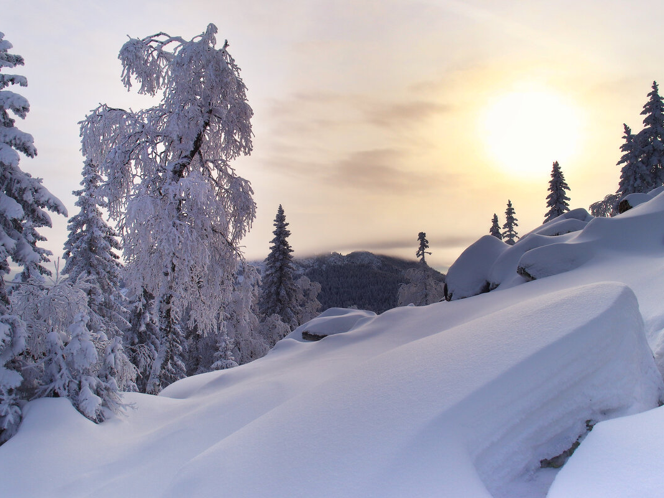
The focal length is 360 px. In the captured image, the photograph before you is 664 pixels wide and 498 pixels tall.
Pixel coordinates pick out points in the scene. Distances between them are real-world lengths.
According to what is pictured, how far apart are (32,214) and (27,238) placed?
744 mm

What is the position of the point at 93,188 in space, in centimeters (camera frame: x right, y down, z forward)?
(-1110, -278, 1670)

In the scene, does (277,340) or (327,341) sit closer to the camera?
(327,341)

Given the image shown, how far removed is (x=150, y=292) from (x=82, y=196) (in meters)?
9.82

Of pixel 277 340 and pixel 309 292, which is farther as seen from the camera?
pixel 309 292

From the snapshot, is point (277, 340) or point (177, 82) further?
point (277, 340)

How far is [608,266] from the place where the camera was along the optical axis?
8.87 m

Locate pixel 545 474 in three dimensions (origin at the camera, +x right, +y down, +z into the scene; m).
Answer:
(1.86, 1.96, 3.13)

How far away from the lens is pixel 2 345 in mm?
7176

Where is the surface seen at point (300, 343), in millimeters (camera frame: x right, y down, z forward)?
(-1023, 3075, 11726)

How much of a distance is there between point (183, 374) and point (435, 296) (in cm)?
2218

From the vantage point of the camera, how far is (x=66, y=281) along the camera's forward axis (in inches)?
337

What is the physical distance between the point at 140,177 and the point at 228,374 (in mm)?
6299

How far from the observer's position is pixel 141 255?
32.5 ft

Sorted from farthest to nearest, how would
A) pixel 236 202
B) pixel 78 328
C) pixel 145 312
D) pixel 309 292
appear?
pixel 309 292, pixel 145 312, pixel 236 202, pixel 78 328

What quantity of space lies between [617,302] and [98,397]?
874 cm

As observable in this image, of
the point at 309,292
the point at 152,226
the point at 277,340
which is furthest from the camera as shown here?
the point at 309,292

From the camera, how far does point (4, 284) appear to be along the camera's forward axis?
8157mm

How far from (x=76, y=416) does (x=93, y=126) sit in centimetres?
797

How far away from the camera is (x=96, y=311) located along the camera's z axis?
16172 millimetres

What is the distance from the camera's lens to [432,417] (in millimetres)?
3146

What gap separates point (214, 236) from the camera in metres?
11.1

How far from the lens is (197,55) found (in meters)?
10.4
